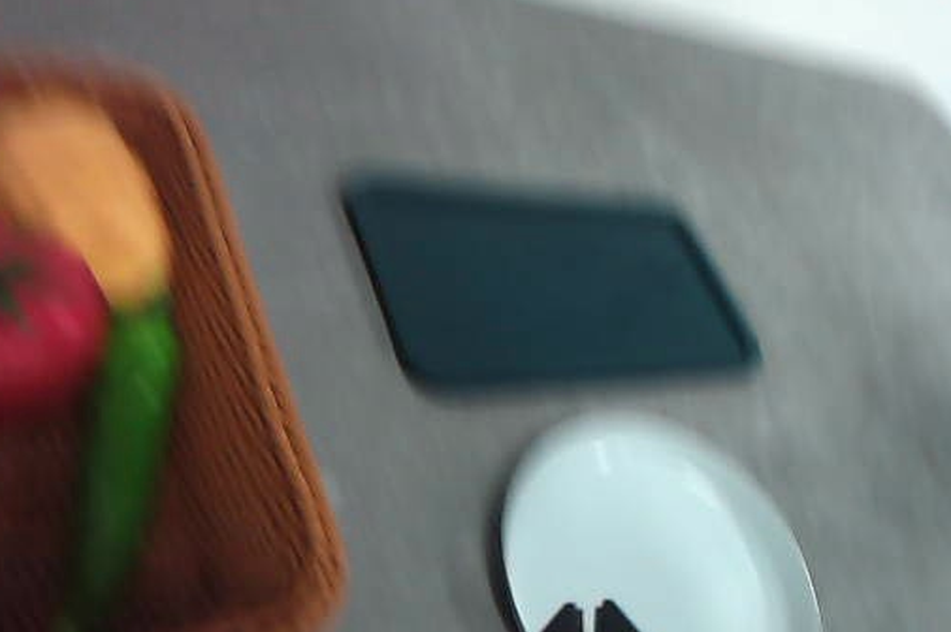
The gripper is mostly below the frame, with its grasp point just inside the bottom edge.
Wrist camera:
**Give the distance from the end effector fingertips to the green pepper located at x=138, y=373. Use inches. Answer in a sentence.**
Measured from the fingertips, the green pepper located at x=138, y=373 is 10.9 in away.

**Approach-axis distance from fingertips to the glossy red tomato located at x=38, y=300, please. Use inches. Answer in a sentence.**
For the fingertips to be even with the glossy red tomato located at x=38, y=300, the arm must advance 7.3 in.

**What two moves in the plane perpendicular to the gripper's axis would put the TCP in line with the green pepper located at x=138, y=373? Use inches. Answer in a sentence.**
In the gripper frame, pointing the fingers straight at the green pepper located at x=138, y=373 calls for a shift of 6.9 in left and 1.1 in down.

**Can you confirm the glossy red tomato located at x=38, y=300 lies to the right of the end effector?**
no

